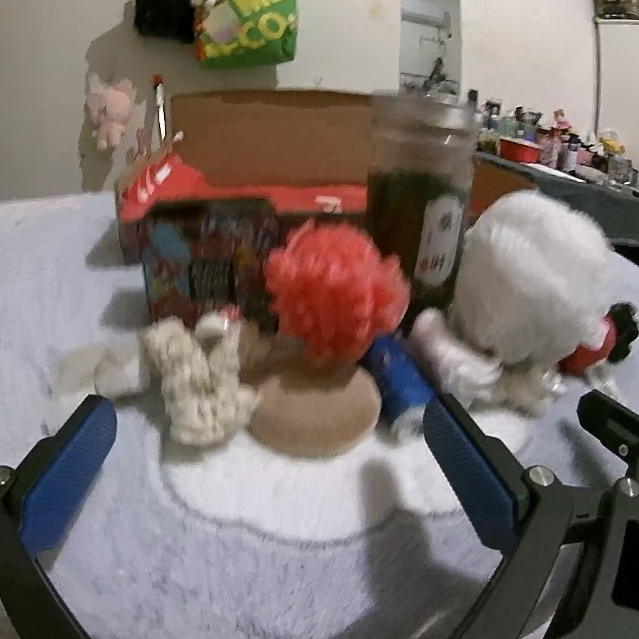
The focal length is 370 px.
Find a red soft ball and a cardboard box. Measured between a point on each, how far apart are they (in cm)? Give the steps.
Red soft ball: at (337, 292), depth: about 12.4 cm
Cardboard box: at (260, 164), depth: about 48.8 cm
Offset in the image plane: about 17.7 cm
Depth offset = 48.8 - 12.4 = 36.4 cm
Distance = sqrt(offset in the image plane^2 + depth offset^2) = sqrt(17.7^2 + 36.4^2) = 40.5 cm
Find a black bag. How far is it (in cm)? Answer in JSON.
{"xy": [162, 8], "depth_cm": 87.7}
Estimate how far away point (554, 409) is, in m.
0.132
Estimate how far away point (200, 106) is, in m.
0.444
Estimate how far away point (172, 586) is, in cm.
7.9
